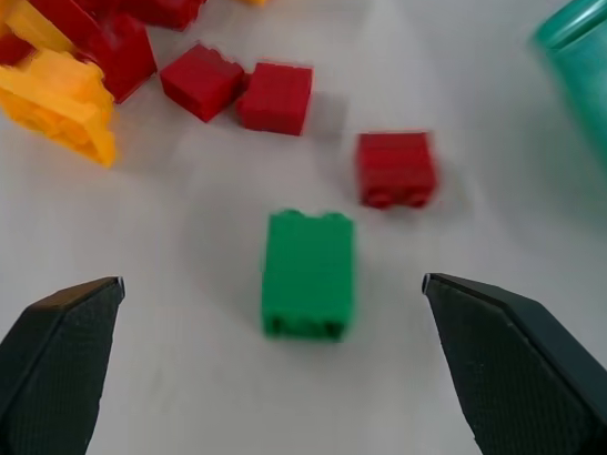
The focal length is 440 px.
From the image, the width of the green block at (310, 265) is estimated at 30 millimeters.
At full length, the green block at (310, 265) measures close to 43 millimeters.
